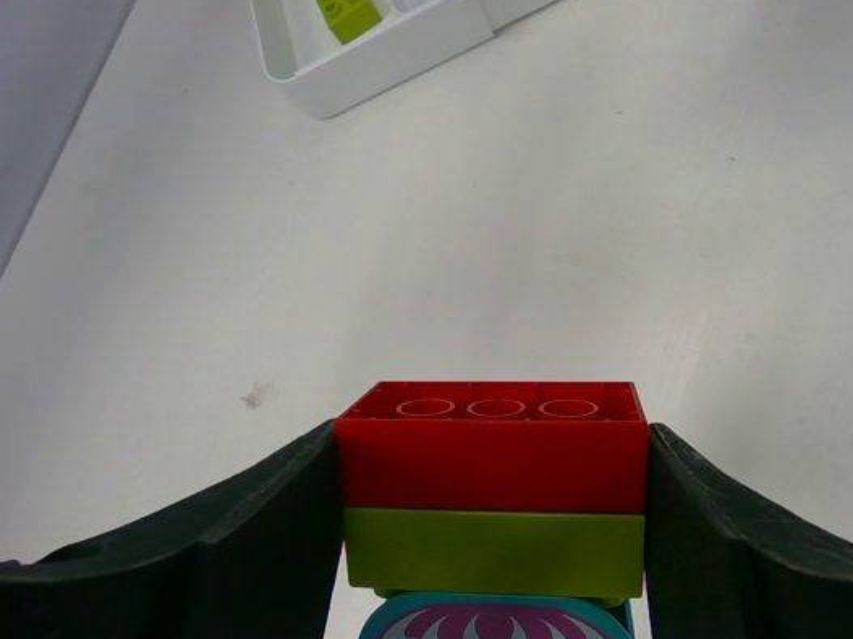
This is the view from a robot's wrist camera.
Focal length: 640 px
A tool is carried from the lime green lego at (350,12) straight over to the lime green brick at (534,554). Does it head left or right in the picture?
A. right
B. left
A.
Would shifting the lime green lego at (350,12) to the right, in the camera's view, reduce its clearance from the lime green brick at (534,554)?
A. yes
B. no
A.
Would a camera move just long enough to touch the lime green lego at (350,12) be too short to touch the lime green brick at (534,554)?
A. yes
B. no
B.
After a quarter turn clockwise of the image, which of the lime green brick at (534,554) or the lime green lego at (350,12) lies closer to the left edge?
A. the lime green lego
B. the lime green brick
B.
